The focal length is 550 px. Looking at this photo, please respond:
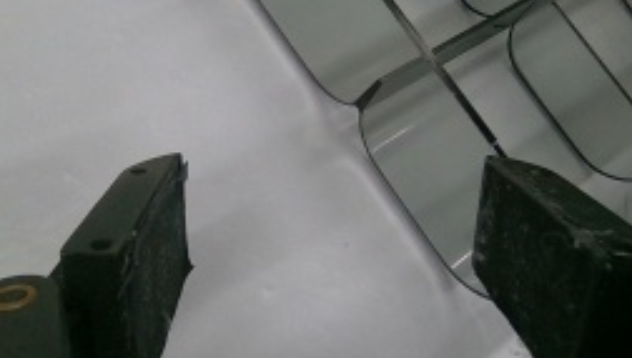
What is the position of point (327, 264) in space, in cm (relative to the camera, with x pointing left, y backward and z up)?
(-0.3, -13.7, -2.1)

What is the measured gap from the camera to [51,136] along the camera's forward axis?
129 mm

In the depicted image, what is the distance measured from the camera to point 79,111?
0.133 metres

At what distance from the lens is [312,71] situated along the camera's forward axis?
152mm

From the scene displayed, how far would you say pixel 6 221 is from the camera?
0.120 metres

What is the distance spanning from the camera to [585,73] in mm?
180

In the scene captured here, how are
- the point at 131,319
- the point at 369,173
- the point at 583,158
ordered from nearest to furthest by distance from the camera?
the point at 131,319 → the point at 369,173 → the point at 583,158

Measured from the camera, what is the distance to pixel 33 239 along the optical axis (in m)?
0.121

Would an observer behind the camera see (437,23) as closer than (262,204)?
No

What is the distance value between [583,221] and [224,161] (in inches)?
3.39

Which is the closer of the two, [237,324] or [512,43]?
[237,324]

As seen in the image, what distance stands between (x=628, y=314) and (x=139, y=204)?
6.9 centimetres

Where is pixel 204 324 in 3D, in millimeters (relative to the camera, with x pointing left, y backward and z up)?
(26, -125, -34)

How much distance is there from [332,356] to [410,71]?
0.070m

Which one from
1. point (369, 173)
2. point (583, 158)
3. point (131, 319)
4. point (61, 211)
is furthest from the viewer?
point (583, 158)

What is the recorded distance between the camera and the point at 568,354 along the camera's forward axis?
0.251 ft

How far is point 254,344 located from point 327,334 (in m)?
0.018

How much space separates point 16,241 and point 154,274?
59 mm

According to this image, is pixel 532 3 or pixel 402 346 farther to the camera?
pixel 532 3

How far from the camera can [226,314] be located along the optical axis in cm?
12.7

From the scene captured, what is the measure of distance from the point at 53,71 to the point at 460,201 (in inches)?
4.43

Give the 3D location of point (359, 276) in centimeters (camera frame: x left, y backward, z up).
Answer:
(-1.1, -13.9, -2.5)

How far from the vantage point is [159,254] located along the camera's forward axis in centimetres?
8.4
